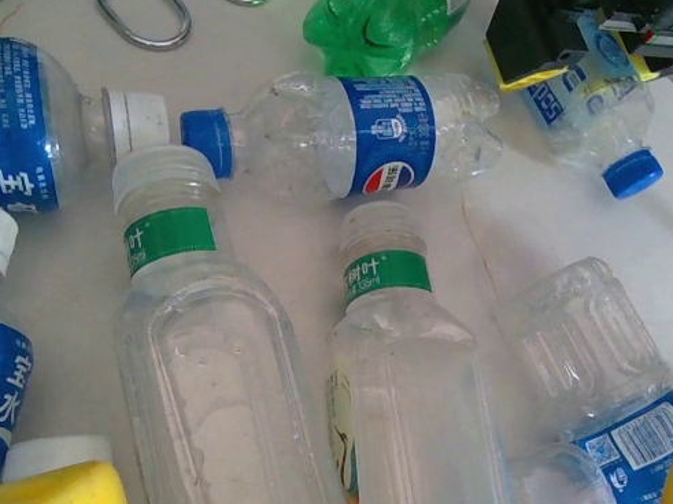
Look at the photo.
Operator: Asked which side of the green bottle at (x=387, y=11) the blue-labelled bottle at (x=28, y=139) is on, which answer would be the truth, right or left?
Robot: left
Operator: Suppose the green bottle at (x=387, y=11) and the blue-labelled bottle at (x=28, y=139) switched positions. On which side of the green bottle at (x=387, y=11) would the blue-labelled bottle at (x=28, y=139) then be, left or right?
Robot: right
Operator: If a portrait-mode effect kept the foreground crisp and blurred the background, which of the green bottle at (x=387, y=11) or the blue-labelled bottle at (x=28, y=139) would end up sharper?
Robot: the blue-labelled bottle
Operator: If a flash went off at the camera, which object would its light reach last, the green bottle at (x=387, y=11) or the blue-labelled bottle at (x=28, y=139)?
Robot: the green bottle
